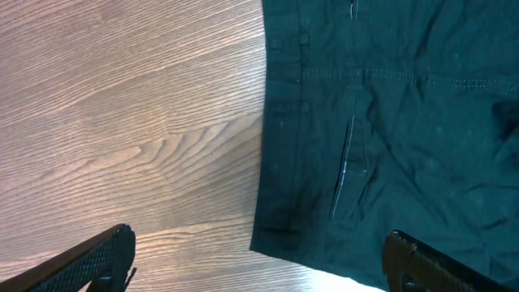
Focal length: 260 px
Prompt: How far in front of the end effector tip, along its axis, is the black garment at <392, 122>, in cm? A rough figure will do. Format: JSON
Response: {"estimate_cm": 22}

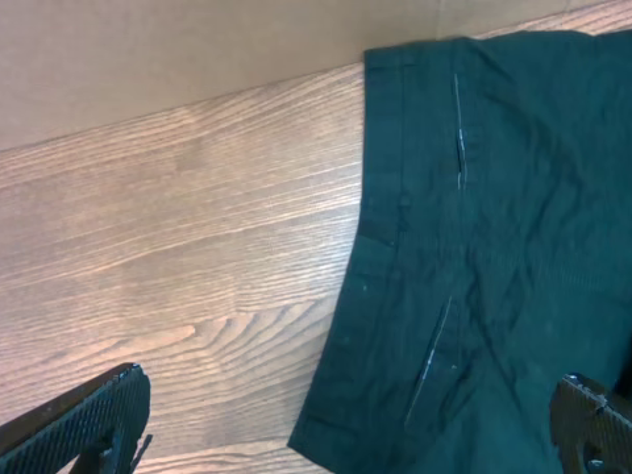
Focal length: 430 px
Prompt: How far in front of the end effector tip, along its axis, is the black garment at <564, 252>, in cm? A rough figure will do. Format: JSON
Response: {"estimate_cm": 29}

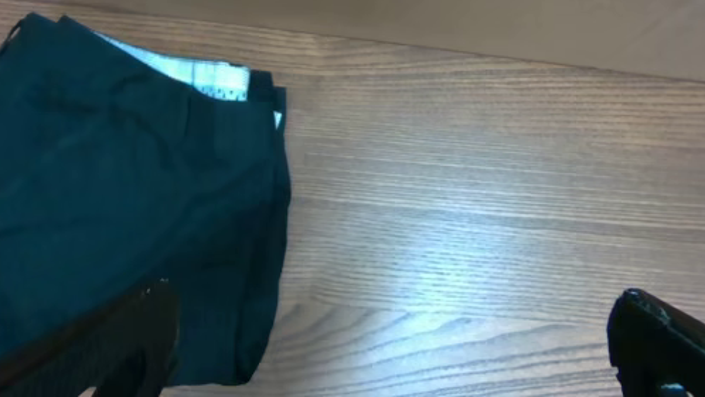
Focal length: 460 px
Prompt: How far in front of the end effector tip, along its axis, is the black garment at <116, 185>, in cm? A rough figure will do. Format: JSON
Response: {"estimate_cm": 23}

